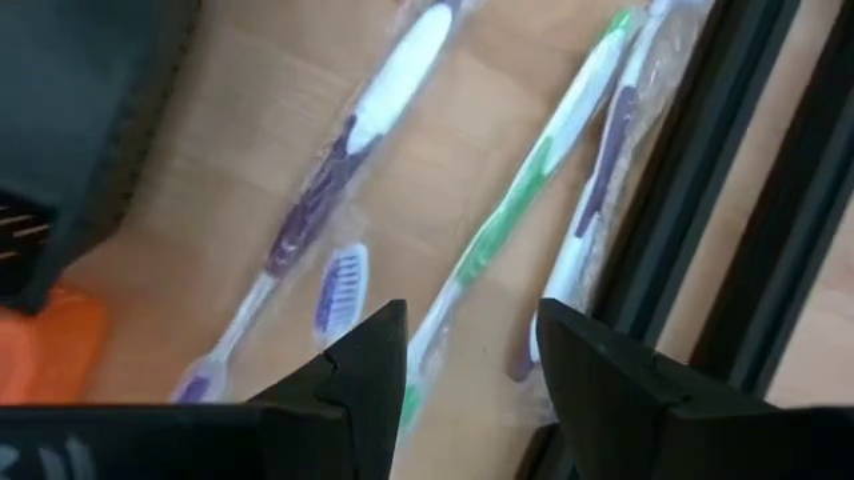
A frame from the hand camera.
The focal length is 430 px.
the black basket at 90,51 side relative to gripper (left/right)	left
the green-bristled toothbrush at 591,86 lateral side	right
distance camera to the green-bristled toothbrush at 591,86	6.3 inches
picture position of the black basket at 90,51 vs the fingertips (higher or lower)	higher
